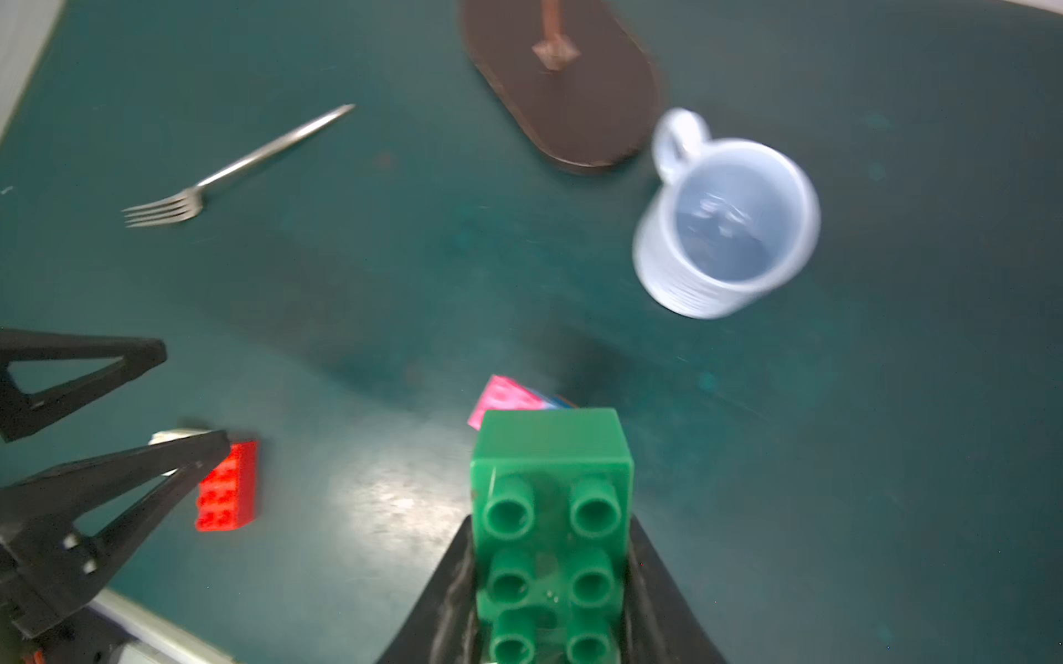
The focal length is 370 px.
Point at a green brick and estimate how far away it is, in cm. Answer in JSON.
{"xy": [551, 460], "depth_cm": 6.9}
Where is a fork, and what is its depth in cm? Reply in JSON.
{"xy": [171, 211], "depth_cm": 37.7}
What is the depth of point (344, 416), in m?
0.334
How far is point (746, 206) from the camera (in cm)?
30.1
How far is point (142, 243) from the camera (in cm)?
37.6
